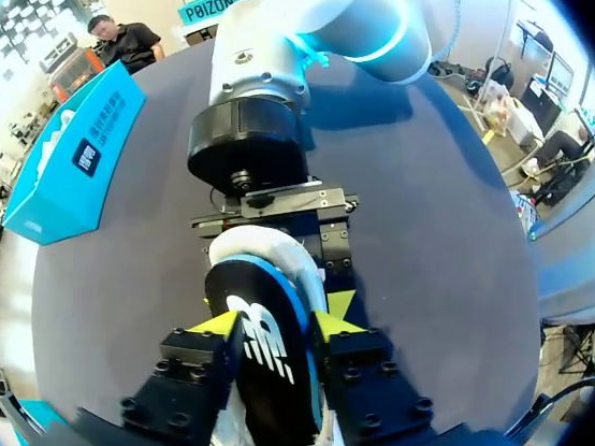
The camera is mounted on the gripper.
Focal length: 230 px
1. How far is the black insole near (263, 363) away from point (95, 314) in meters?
About 0.303 m
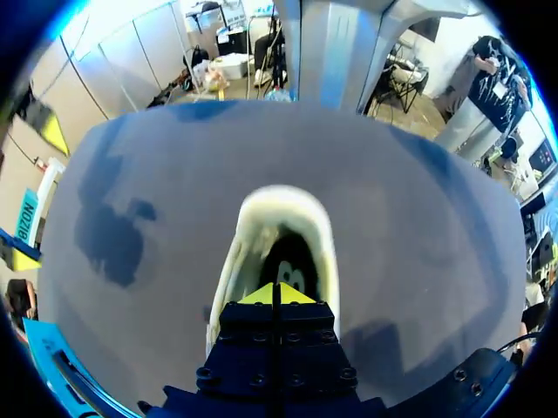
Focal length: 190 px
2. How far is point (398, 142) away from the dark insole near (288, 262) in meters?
About 0.284 m
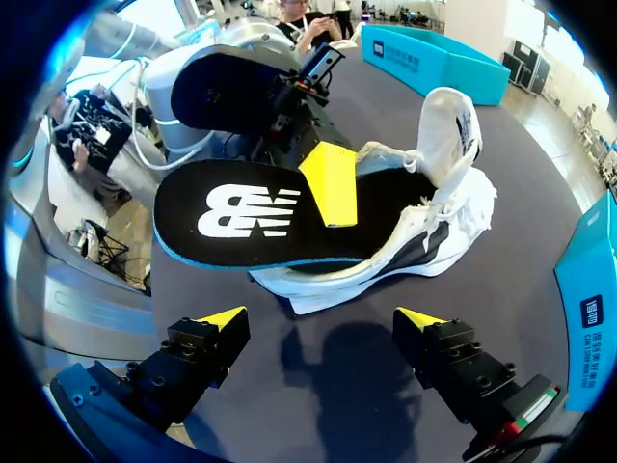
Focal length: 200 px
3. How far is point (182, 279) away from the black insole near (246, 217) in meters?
About 0.245 m
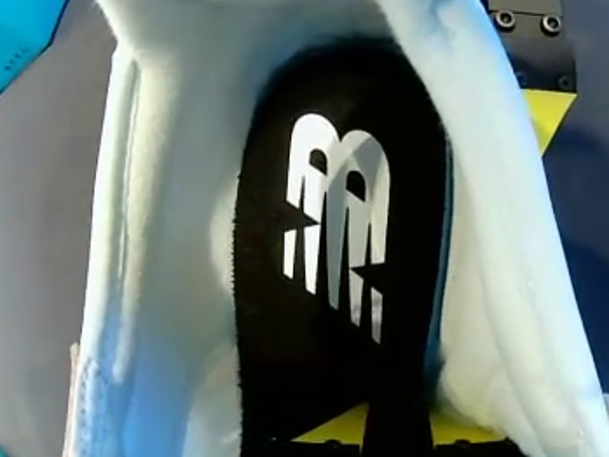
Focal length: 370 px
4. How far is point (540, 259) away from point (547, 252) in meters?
About 0.002 m
